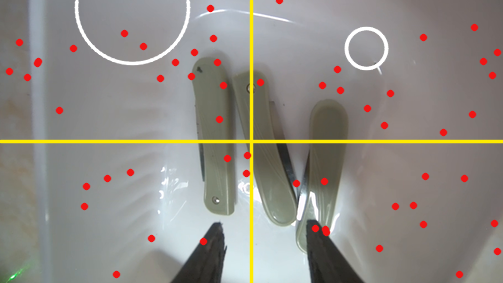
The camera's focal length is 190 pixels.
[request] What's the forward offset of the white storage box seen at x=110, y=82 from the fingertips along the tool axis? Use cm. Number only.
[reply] 2.9
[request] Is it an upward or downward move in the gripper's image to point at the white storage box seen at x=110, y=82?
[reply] up
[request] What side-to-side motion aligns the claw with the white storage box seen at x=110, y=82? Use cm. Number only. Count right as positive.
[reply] -7.6
